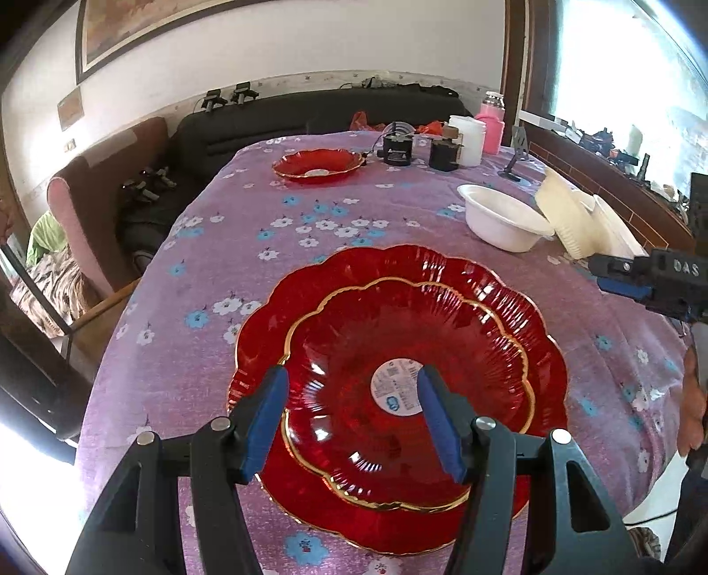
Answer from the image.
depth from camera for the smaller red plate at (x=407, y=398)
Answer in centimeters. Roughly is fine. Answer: Roughly 17 cm from the viewpoint.
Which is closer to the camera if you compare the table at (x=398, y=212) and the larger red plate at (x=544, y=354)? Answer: The larger red plate is in front.
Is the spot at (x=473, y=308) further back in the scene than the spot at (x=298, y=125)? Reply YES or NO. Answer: NO
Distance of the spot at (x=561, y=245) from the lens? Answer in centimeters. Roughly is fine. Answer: Looks like 31 cm.
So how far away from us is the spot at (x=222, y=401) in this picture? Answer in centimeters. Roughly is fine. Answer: Approximately 16 cm.
